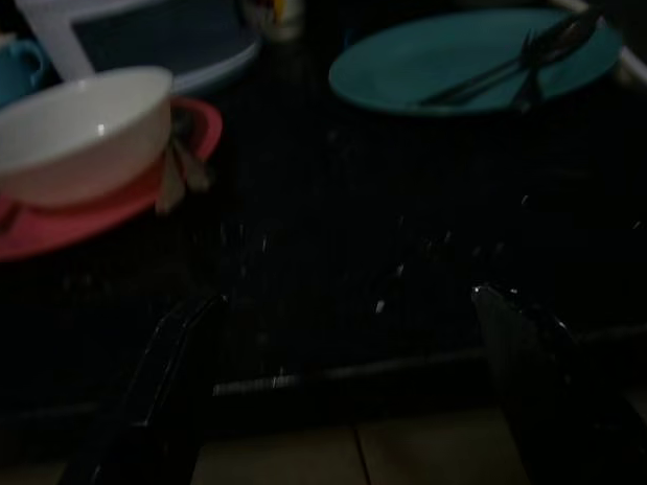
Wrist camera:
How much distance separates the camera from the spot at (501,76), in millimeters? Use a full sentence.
In camera coordinates, the spot at (501,76) has a depth of 332 millimeters.
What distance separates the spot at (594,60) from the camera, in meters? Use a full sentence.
The depth of the spot at (594,60) is 0.303 meters.
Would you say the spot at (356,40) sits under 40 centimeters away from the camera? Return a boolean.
False
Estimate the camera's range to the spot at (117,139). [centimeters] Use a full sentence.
In this image, the depth of the spot at (117,139) is roughly 27.0 centimeters.
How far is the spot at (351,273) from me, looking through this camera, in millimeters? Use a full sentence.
The spot at (351,273) has a depth from the camera of 207 millimeters.
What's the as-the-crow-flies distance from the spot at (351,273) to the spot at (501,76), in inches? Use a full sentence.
The spot at (351,273) and the spot at (501,76) are 9.0 inches apart.
